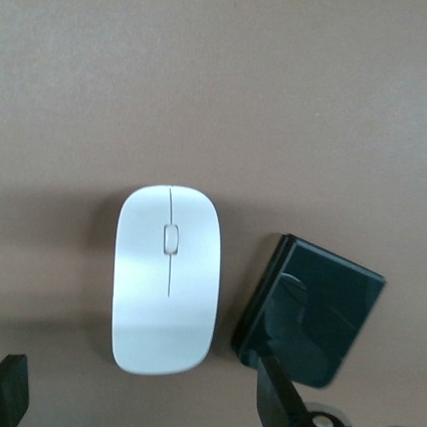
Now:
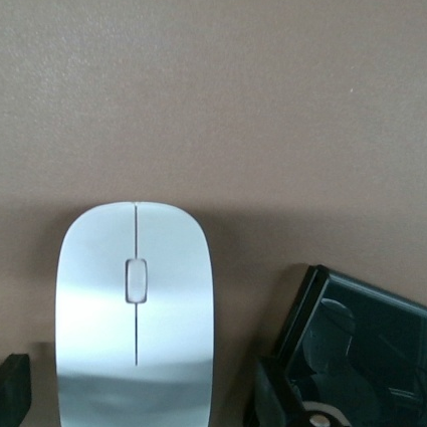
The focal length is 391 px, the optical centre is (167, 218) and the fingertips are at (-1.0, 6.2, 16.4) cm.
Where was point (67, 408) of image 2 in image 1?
[119, 324]
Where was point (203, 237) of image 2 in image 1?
[214, 211]
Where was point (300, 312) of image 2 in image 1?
[275, 266]
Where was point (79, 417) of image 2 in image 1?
[127, 331]
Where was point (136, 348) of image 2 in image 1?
[169, 285]
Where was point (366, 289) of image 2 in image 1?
[320, 251]
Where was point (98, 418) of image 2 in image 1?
[140, 332]
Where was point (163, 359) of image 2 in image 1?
[186, 292]
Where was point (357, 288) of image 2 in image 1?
[314, 250]
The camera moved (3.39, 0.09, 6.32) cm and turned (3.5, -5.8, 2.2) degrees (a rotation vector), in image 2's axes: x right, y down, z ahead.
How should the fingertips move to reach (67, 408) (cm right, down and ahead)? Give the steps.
Same point in image 1: (119, 324)
Lens distortion: small
Corrected for the turn = (119, 324) rotated by (-3.5, 5.8, -2.2) degrees = (163, 350)
Parallax in x = 163 - 67 = 96 px
Pixels from centre = 163 - 167 = -4 px
Depth = (focal length * move right - pixels from centre * move ahead) / parallax = (391 * 3.39 - (-4) * 6.32) / 96 = (1325.49 - (-25.28)) / 96 = 1350.77 / 96 = 14.1 cm
Right of the camera = (x - centre x) * depth / focal length = (67 - 167) * 14.1 / 391 = -3.6 cm
Down from the camera = (y - centre y) * depth / focal length = (408 - 218) * 14.1 / 391 = 6.9 cm
From the fingertips = (right, down, depth) - fingertips = (-3.6, 6.9, 14.1) - (-1.0, 6.2, 16.4) = (-2.6, 0.7, -2.3) cm
Between the fingers? maybe
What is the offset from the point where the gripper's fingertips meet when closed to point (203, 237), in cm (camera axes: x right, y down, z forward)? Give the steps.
Same point in image 1: (214, 211)
Lens distortion: small
Corrected for the turn = (214, 211) rotated by (-3.5, 5.8, -2.2) degrees = (255, 232)
Parallax in x = 255 - 203 = 52 px
Pixels from centre = 255 - 167 = 88 px
Depth = (focal length * move right - pixels from centre * move ahead) / parallax = (391 * 3.39 - 88 * 6.32) / 52 = (1325.49 - 556.16) / 52 = 769.33 / 52 = 14.8 cm
Right of the camera = (x - centre x) * depth / focal length = (203 - 167) * 14.8 / 391 = 1.4 cm
Down from the camera = (y - centre y) * depth / focal length = (237 - 218) * 14.8 / 391 = 0.7 cm
From the fingertips = (right, down, depth) - fingertips = (1.4, 0.7, 14.8) - (-1.0, 6.2, 16.4) = (2.4, -5.5, -1.6) cm
Between the fingers? no
